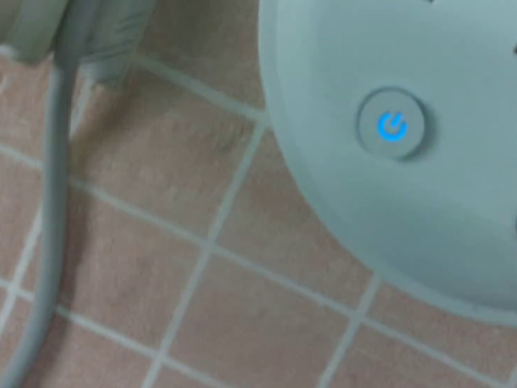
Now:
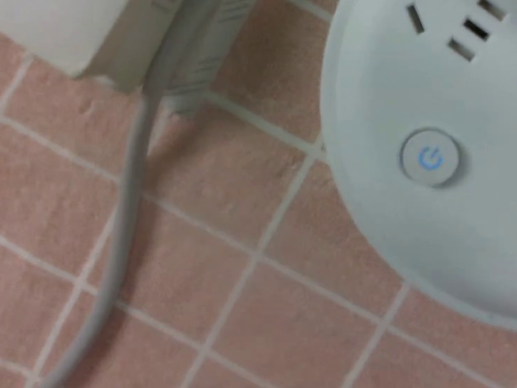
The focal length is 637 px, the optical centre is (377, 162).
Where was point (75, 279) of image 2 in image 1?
[8, 284]
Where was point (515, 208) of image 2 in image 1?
[494, 175]
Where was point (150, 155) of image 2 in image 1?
[73, 135]
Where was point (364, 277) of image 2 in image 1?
[331, 262]
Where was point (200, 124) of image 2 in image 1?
[131, 98]
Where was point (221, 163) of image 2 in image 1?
[159, 143]
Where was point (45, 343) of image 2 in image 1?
out of view
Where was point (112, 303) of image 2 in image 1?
[52, 309]
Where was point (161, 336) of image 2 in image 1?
[107, 342]
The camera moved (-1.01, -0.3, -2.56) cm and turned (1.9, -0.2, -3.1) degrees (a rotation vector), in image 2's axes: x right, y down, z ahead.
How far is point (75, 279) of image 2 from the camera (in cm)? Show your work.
Same point in image 1: (8, 284)
Lens distortion: small
Corrected for the turn = (8, 284) rotated by (-1.9, 0.2, 3.1) degrees = (2, 286)
Shift in x = 2 - 75 = -73 px
Pixels from centre = 2 - 377 = -375 px
Depth = (focal length * move right - pixels from centre * move ahead) / shift = (637 * (-1.01) - (-375) * (-2.56)) / (-73) = (-643.37 - 960) / (-73) = -1603.37 / (-73) = 22.0 cm
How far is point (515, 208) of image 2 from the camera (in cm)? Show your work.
Same point in image 1: (494, 175)
Lens distortion: small
Corrected for the turn = (494, 175) rotated by (-1.9, 0.2, 3.1) degrees = (495, 203)
Shift in x = 495 - 515 = -20 px
Pixels from centre = 495 - 377 = 118 px
Depth = (focal length * move right - pixels from centre * move ahead) / shift = (637 * (-1.01) - 118 * (-2.56)) / (-20) = (-643.37 - (-302.08)) / (-20) = -341.29 / (-20) = 17.1 cm
